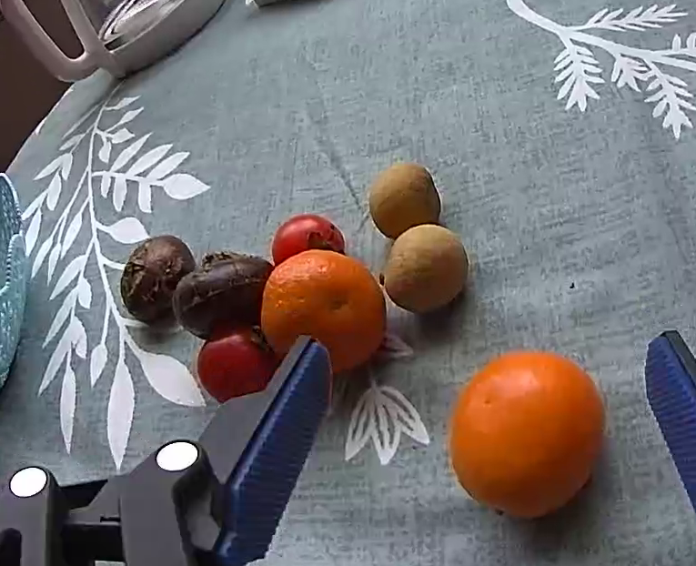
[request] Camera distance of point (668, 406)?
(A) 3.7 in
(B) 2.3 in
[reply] A
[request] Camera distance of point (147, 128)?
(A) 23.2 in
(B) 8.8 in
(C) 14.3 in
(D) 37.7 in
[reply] C
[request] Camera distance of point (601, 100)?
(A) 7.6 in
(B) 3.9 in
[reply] A
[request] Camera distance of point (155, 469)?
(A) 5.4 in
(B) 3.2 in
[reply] B
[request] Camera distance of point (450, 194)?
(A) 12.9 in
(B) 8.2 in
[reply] B
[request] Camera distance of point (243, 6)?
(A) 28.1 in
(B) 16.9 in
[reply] B
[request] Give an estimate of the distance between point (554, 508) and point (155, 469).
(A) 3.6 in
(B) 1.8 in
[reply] A
